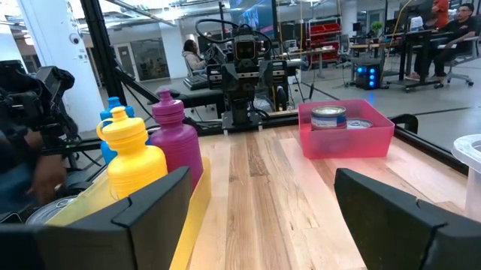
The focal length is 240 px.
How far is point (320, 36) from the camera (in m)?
4.767
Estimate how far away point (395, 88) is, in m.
4.380
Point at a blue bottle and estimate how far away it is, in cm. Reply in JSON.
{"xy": [104, 113], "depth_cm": 37.2}
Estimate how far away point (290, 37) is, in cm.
467.6
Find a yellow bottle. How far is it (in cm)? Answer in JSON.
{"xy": [137, 167], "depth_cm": 27.7}
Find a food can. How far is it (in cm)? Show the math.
Position in the image: (328, 115)
Edges: (311, 117), (345, 117)
Size in pixels = 345 - 311 = 34 px
Physical size ≈ 7.6 cm
Depth = focal length * physical size / size in pixels = 240 * 7.6 / 34 = 53.6 cm
